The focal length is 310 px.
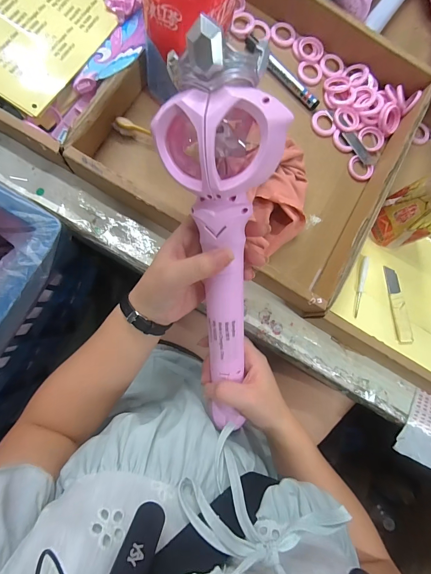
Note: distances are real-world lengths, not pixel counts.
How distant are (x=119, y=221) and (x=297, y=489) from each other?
1.143 ft

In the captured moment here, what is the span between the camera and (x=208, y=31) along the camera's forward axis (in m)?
0.180

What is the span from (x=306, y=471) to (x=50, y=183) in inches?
17.65

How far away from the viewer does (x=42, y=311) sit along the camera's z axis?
0.497 meters

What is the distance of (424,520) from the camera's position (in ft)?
2.525

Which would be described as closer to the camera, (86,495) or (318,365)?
(86,495)

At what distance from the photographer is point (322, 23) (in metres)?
0.432

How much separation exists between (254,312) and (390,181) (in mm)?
241

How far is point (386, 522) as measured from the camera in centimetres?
81.2

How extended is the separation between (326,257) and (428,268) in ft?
0.490

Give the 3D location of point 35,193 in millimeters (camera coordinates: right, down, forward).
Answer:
(-220, -114, 370)

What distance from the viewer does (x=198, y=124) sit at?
0.199m

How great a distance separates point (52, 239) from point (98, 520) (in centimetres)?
28.1

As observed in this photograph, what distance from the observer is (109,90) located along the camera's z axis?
34.6 centimetres

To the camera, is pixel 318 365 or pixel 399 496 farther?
pixel 399 496

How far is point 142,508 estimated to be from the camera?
19.0cm

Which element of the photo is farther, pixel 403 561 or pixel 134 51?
pixel 403 561

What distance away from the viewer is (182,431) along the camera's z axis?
27.9 centimetres

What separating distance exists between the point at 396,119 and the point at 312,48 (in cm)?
16.2

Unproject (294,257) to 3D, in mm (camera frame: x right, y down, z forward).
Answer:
(105, -40, 410)

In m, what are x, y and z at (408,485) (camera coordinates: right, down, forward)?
(0.512, 0.527, 0.821)

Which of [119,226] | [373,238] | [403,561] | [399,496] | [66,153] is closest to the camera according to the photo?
[66,153]

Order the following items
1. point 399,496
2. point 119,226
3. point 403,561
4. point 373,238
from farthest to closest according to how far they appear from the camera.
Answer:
point 399,496 → point 403,561 → point 373,238 → point 119,226
